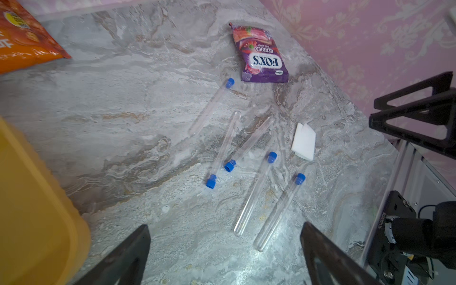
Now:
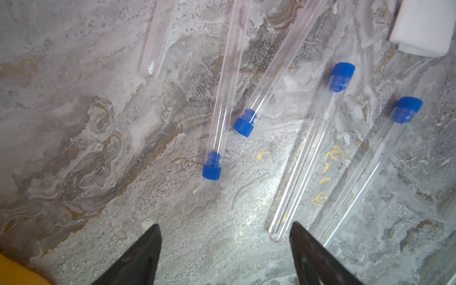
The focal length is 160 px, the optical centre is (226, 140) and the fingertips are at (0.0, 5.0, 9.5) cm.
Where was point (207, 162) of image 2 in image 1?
[210, 178]
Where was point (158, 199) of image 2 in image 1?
[176, 194]
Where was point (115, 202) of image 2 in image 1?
[152, 190]
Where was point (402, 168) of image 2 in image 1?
[304, 211]
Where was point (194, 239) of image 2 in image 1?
[190, 226]
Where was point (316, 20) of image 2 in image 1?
[262, 134]
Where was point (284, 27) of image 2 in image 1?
[250, 133]
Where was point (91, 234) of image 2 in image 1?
[130, 207]
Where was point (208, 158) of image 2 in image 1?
[210, 177]
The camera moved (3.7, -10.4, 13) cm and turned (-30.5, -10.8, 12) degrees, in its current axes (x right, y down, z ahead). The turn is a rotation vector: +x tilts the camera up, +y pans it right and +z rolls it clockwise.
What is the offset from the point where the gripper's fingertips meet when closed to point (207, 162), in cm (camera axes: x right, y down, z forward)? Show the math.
Same point in image 1: (210, 178)
Lens distortion: small
Without the rotation = (210, 178) rotated by (30.5, 10.8, -12) degrees = (240, 90)
Disparity in y = 90 - 162 = -72 px
Pixels from centre = 90 - 140 = -50 px
Depth = (focal length * move down - pixels from centre * move ahead) / disparity = (160 * (-10.4) - (-50) * 13) / (-72) = (-1664 - (-650)) / (-72) = -1014 / (-72) = 14.1 cm
Right of the camera = (x - centre x) * depth / focal length = (207 - 226) * 14.1 / 160 = -1.7 cm
Down from the camera = (y - centre y) * depth / focal length = (162 - 140) * 14.1 / 160 = 1.9 cm
Offset = (right, down, depth) - fingertips = (-1.7, 1.9, 14.1) - (0.0, 5.0, 9.5) = (-1.7, -3.1, 4.6) cm
Would closing now pinch that exact spot? no
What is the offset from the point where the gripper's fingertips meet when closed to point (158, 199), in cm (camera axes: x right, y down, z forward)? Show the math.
Same point in image 1: (176, 194)
Lens distortion: small
Without the rotation = (176, 194) rotated by (30.5, 10.8, -12) degrees = (212, 112)
Disparity in y = 112 - 199 = -87 px
Pixels from centre = 112 - 140 = -28 px
Depth = (focal length * move down - pixels from centre * move ahead) / disparity = (160 * (-10.4) - (-28) * 13) / (-87) = (-1664 - (-364)) / (-87) = -1300 / (-87) = 14.9 cm
Right of the camera: about -6.3 cm
Down from the camera: about 5.2 cm
Offset = (right, down, depth) - fingertips = (-6.3, 5.2, 14.9) - (0.0, 5.0, 9.5) = (-6.3, 0.2, 5.4) cm
Would closing now pinch that exact spot? no
